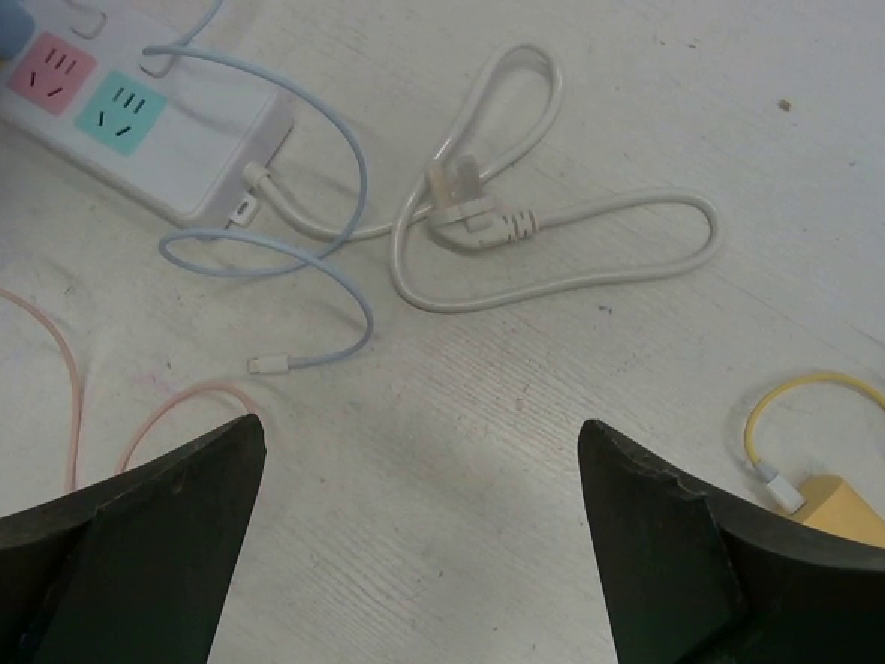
Prompt: The yellow plug at (834,508) would fall on which page of a book spread, left or right, if the image is printed mirrored?
Response: left

Prompt: Counting pixel columns from the left edge, does the blue plug at (5,33) sit in a lower-numbered column than the yellow plug at (834,508)?
Response: yes

Prompt: If the blue plug at (5,33) tows the power strip at (171,141) behind it, which way is the pair heading in the image, right or left?
Response: left

Prompt: Is there more horizontal room between the power strip at (171,141) and the left edge of the photo than between it and the right edge?
Response: no

